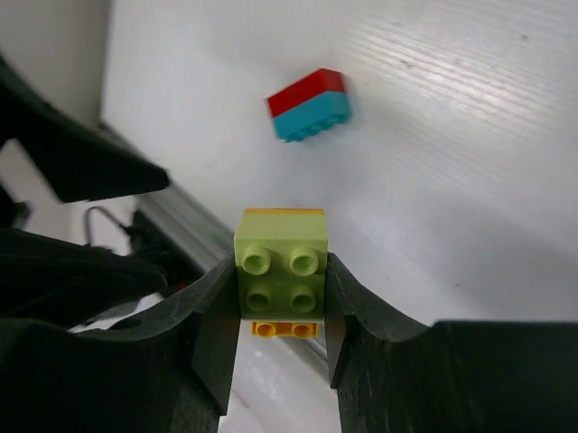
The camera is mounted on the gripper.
The cyan lego located at (326, 110) — real length?
(A) 1.4 in
(B) 5.1 in
(C) 2.6 in
(D) 0.7 in
(C) 2.6 in
0.52 in wide hole, the cyan lego located at (326, 110) pass or not
(A) No
(B) Yes
(A) No
If you measured straight from the red lego located at (323, 80) to the cyan lego located at (326, 110) with a ruler, what would you get?
(A) 3.7 in
(B) 1.8 in
(C) 0.9 in
(D) 0.5 in
(C) 0.9 in
